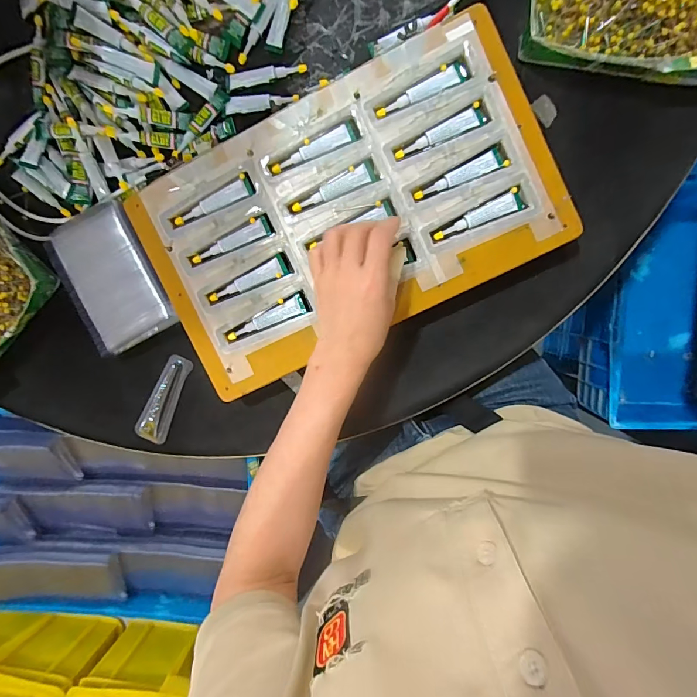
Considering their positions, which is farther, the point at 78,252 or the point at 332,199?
the point at 78,252

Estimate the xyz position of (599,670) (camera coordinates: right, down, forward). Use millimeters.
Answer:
(93, 120, 145)

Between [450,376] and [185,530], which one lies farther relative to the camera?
[185,530]

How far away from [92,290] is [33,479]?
453mm

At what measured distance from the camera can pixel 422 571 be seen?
0.693 feet

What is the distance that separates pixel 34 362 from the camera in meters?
0.473

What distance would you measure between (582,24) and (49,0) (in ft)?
1.762

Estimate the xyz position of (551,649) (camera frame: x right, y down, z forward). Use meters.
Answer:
(0.081, 0.121, 0.156)

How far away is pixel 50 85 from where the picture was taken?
42.1 cm

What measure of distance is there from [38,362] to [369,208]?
43.5 centimetres

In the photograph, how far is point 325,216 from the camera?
37.9cm

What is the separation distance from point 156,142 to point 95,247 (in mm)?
129

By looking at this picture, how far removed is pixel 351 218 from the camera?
37.3cm

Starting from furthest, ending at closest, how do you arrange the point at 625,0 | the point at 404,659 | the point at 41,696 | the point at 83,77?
the point at 41,696
the point at 83,77
the point at 625,0
the point at 404,659

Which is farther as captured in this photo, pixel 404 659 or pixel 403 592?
pixel 403 592

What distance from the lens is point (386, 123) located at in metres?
0.365

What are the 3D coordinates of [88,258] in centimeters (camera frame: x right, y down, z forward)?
(-28.0, -9.7, 42.0)

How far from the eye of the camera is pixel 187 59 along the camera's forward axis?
40.0cm

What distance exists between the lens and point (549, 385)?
1.581 feet

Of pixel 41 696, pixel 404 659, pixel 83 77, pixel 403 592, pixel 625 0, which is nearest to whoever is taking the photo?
pixel 404 659

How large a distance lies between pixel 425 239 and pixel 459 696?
1.067ft

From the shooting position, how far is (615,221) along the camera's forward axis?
0.389 metres

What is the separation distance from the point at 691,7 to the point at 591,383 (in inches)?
19.34
